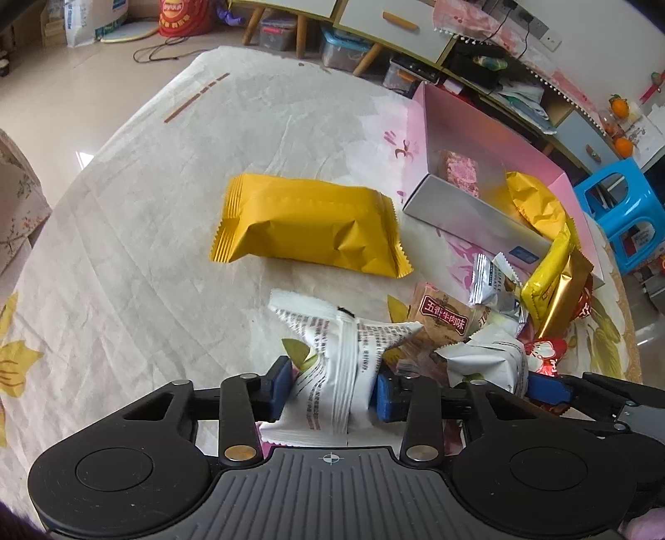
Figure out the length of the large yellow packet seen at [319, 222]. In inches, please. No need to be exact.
4
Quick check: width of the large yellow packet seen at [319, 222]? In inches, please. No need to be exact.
2
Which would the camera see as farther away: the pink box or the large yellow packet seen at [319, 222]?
pink box
